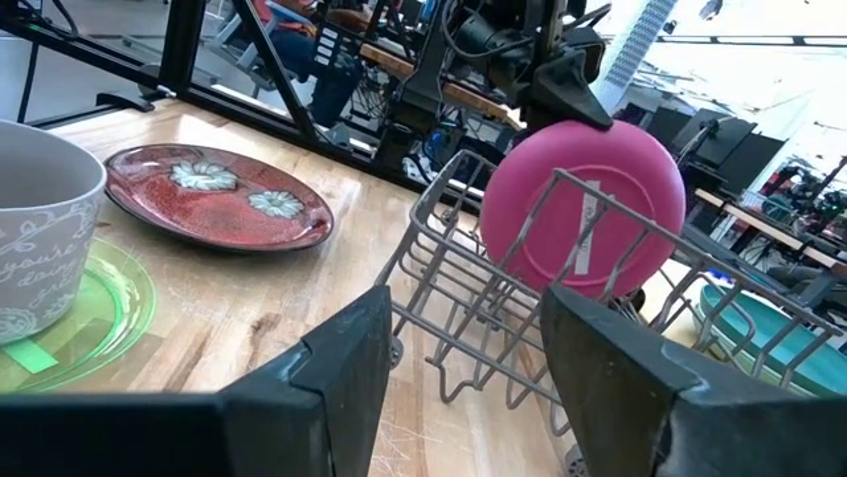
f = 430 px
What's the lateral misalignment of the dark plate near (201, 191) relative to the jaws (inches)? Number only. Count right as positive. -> -9.2
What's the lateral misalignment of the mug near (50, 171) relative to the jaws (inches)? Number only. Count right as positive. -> -9.1
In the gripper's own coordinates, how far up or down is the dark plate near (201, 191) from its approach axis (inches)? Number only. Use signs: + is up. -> -2.1
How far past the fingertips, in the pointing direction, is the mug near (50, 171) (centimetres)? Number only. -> 15.6
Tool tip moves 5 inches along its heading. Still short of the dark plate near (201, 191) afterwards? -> yes
